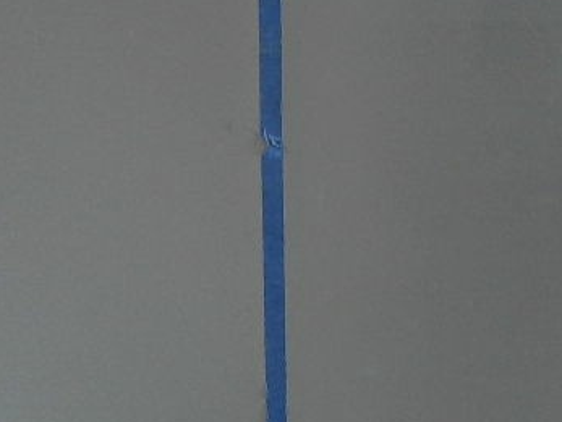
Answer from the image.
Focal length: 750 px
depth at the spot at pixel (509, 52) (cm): 34.5
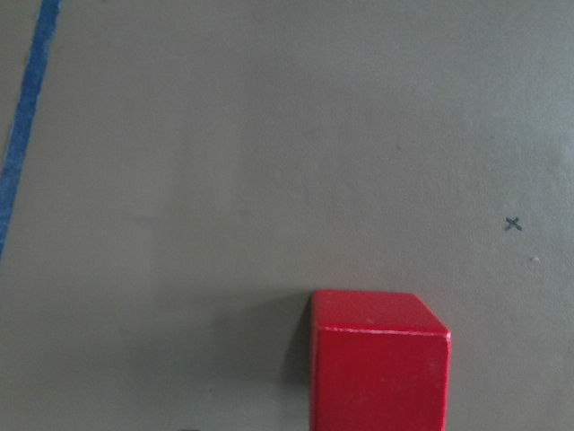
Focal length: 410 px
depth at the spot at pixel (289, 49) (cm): 19.3
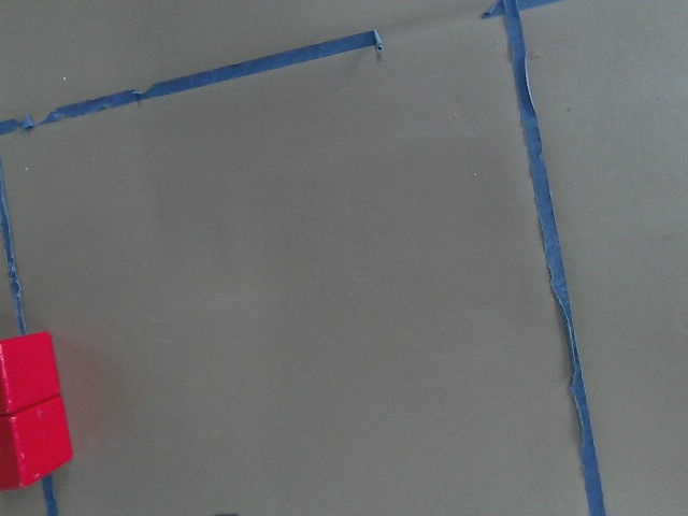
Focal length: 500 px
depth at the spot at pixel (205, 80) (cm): 36.3
